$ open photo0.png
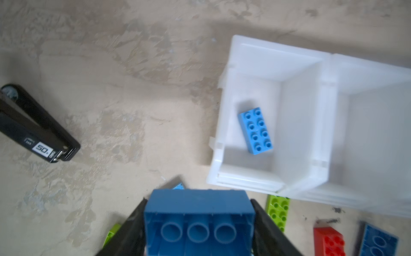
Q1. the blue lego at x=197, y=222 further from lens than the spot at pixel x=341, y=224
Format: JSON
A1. {"estimate": false}

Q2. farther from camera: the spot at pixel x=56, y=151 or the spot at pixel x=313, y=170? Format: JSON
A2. {"estimate": "spot at pixel x=56, y=151"}

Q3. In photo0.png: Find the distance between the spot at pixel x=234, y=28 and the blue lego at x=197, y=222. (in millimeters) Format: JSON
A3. {"estimate_mm": 278}

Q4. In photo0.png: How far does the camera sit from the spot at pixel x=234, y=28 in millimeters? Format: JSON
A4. {"estimate_mm": 252}

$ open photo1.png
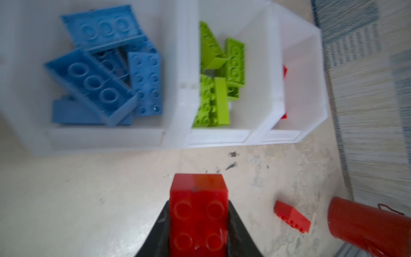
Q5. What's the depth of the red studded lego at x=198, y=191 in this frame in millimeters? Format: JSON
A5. {"estimate_mm": 76}

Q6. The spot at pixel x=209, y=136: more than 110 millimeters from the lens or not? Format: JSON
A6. {"estimate": true}

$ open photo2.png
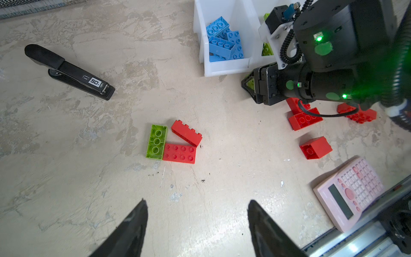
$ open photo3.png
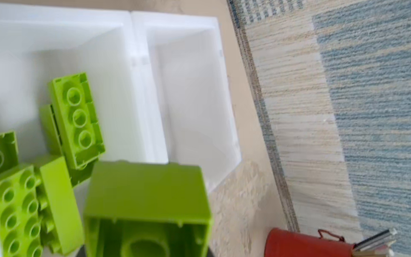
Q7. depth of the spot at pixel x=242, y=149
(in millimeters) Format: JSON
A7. {"estimate_mm": 484}

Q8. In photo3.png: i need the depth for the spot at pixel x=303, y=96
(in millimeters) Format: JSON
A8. {"estimate_mm": 551}

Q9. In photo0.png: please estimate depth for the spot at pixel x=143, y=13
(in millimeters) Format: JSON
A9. {"estimate_mm": 250}

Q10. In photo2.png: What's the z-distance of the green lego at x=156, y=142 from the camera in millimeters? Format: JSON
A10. {"estimate_mm": 292}

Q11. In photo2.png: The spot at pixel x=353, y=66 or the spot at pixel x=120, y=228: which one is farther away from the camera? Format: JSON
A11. {"estimate": "spot at pixel x=353, y=66"}

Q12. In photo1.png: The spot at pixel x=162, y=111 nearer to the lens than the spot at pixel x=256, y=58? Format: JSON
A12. {"estimate": true}

